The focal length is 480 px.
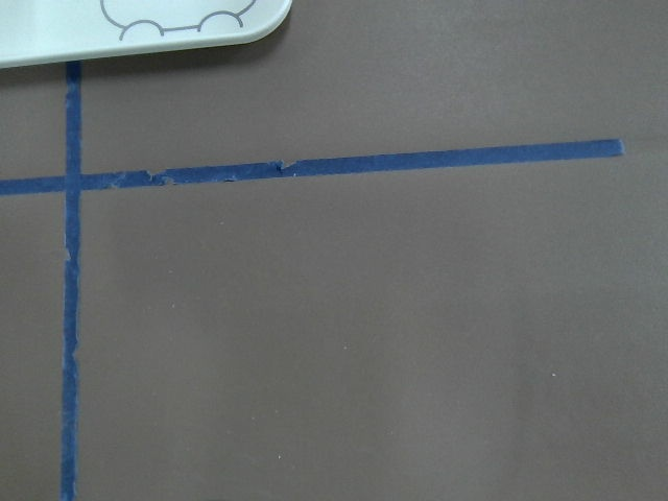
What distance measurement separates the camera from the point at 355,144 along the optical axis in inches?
11.27

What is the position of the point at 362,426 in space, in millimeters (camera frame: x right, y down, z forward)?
(15, 100, 272)

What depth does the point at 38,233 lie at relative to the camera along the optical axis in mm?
297

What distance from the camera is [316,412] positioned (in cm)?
27.4

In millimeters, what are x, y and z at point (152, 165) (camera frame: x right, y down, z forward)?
(-111, -51, 295)

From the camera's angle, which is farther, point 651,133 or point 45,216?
point 45,216

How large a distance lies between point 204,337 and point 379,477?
0.417 feet

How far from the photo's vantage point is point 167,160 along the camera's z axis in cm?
29.4

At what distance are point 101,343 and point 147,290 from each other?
4.2 cm

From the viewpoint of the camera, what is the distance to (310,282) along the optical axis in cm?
28.1

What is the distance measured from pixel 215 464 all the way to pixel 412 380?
0.402 ft

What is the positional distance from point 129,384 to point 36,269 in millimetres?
92

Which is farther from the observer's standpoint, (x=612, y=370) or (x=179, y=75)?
(x=179, y=75)

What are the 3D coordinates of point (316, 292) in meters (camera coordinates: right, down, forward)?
(-0.011, 0.026, 0.280)

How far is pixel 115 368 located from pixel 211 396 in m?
0.060

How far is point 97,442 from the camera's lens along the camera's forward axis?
282mm

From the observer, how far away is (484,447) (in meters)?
0.265

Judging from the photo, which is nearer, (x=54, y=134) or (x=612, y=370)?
(x=612, y=370)

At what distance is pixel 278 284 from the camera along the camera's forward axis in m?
0.282

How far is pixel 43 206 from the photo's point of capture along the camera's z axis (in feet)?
0.977

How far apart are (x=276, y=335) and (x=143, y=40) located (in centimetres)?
20.0
